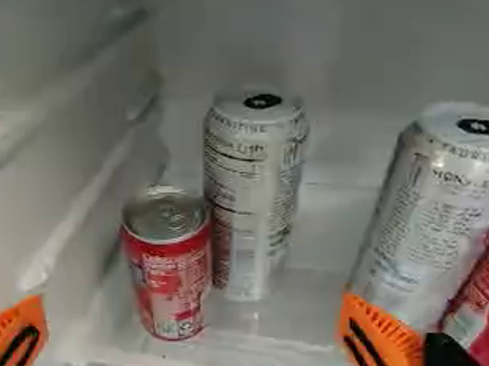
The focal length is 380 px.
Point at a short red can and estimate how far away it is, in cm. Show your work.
Location: (169, 275)
Edge pixels: (130, 263), (210, 263)
Size in the image = 210 - 130 = 80 px
Real size: about 5.1 cm
Distance = focal length * real size / size in the image = 380 * 5.1 / 80 = 24.2 cm
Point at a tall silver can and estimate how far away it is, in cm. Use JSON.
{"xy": [254, 199], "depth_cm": 23.6}
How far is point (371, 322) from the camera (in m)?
0.151
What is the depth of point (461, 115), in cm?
20.6
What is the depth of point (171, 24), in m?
0.377
